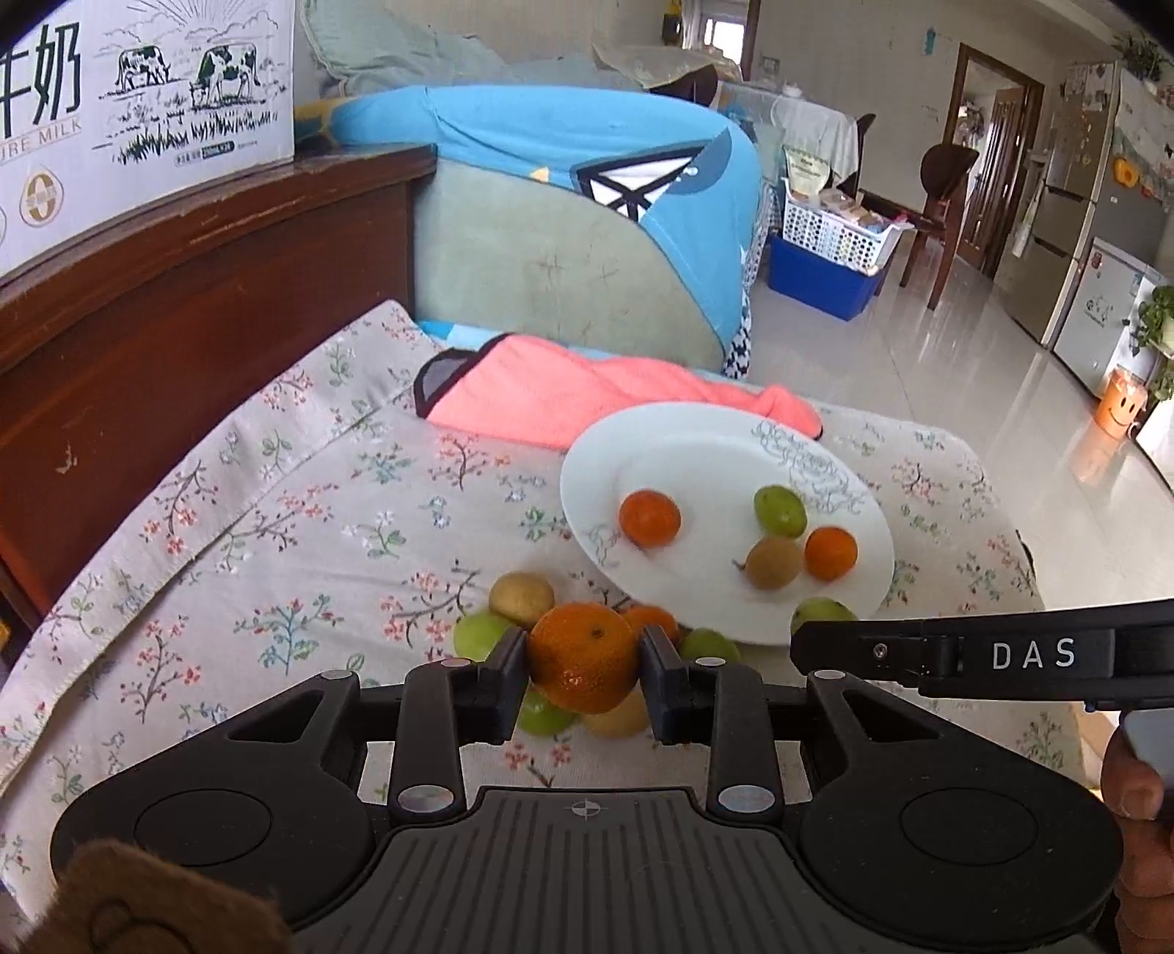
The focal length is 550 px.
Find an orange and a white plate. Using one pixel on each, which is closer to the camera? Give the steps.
Orange: pixel (580, 650), depth ≈ 13.0 cm
White plate: pixel (706, 455), depth ≈ 35.8 cm
Comparison: 13.0 < 35.8
Closer: orange
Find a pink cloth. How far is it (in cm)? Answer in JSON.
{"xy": [527, 392], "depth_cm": 36.6}
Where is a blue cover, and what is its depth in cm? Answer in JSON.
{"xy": [674, 166], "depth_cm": 38.2}
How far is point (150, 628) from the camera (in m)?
0.216
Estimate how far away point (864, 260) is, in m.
1.457
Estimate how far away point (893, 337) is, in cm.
160.4
